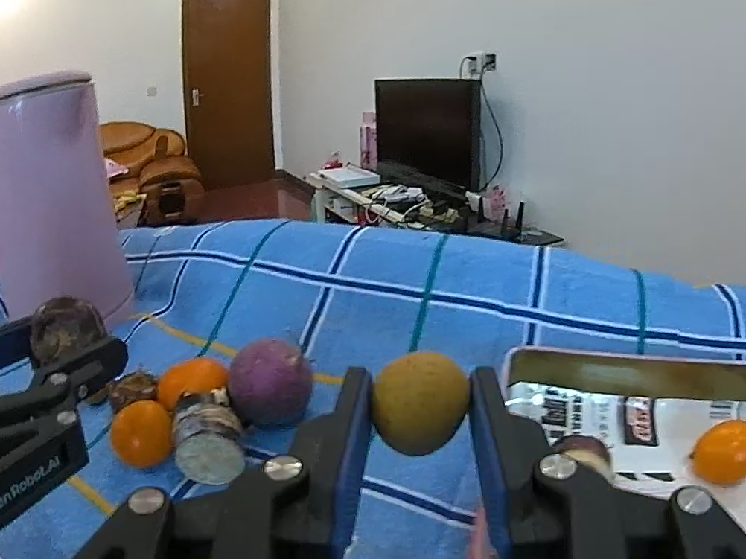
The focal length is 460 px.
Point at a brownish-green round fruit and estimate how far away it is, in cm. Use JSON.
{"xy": [421, 402], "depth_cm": 10.7}
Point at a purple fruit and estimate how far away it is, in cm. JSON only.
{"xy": [270, 381], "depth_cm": 23.4}
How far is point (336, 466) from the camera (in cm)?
8.0
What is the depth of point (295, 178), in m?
4.122
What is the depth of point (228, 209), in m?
3.631
